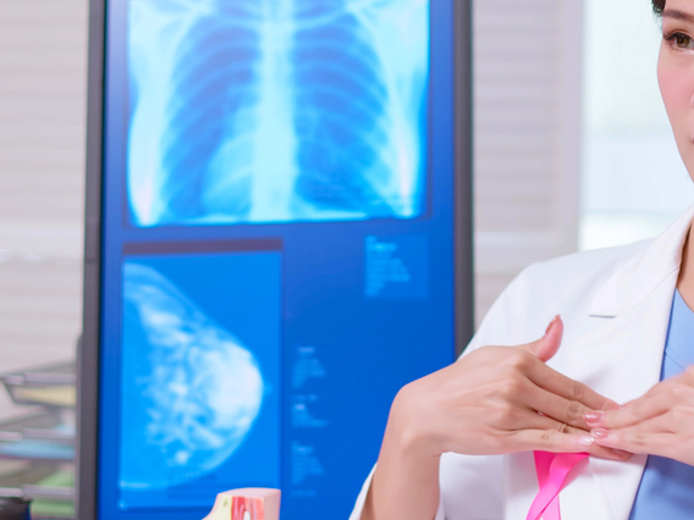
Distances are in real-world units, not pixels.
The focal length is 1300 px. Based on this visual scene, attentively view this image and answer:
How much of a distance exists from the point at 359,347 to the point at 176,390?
243mm

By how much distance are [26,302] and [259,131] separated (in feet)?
4.46

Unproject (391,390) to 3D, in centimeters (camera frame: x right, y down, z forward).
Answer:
(6, 16, 162)

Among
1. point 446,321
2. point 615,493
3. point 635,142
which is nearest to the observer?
point 615,493

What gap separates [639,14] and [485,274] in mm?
607

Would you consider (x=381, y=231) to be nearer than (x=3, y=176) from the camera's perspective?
Yes

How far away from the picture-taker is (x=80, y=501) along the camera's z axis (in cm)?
166

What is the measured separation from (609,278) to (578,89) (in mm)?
1193

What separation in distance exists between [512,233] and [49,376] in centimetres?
107

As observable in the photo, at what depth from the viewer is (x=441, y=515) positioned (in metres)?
1.39

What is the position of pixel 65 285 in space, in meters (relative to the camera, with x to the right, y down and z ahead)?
(-0.61, 0.06, 2.84)

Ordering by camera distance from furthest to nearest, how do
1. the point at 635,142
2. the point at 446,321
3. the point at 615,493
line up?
the point at 635,142 → the point at 446,321 → the point at 615,493

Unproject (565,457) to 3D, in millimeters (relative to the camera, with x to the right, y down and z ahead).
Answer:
(223, 202, 1310)

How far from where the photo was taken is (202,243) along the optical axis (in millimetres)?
1661

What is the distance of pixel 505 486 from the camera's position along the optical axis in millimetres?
1390

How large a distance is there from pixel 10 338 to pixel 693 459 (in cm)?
201

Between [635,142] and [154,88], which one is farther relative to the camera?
[635,142]

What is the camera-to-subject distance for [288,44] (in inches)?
65.9

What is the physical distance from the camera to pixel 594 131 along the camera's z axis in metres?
2.64

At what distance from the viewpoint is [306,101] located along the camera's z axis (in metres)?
1.66

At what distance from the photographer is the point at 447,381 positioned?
1290 mm

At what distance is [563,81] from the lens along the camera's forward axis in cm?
260

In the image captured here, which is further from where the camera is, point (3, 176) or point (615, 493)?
point (3, 176)
